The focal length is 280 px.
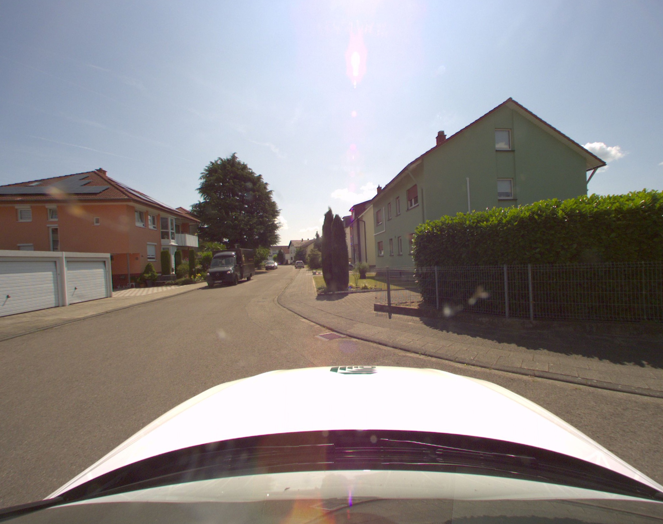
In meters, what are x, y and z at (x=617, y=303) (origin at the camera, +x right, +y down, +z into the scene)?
(5.04, 0.72, 4.60)

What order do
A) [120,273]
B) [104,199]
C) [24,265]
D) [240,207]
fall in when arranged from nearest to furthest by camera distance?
[24,265]
[104,199]
[120,273]
[240,207]

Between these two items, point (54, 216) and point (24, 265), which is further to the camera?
point (54, 216)

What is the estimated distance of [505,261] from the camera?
5.60 metres

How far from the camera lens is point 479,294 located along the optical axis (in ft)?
20.3

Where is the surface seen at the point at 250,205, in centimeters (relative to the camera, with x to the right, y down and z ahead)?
(-1489, -1035, 5313)

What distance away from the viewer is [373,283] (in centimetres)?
1603

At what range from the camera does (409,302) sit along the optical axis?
7.88 meters

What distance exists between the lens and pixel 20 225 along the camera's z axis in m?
22.6

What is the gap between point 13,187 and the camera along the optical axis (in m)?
24.4

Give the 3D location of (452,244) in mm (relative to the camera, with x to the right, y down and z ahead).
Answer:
(2923, -415, 6510)

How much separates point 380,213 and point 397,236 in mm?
5033

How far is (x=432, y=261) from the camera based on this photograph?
6981 mm

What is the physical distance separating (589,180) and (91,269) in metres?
28.0

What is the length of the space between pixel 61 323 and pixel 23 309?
416 centimetres

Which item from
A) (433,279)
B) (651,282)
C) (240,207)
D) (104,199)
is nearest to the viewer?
(651,282)

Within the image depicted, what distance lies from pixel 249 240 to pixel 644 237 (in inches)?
1643

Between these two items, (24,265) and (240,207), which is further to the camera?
(240,207)

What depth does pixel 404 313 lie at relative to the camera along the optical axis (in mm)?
7305

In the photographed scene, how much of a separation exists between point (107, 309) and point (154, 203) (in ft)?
58.8

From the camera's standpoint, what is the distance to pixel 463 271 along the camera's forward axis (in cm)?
629

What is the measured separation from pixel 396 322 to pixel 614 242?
4.36m

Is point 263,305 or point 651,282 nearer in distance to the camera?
point 651,282
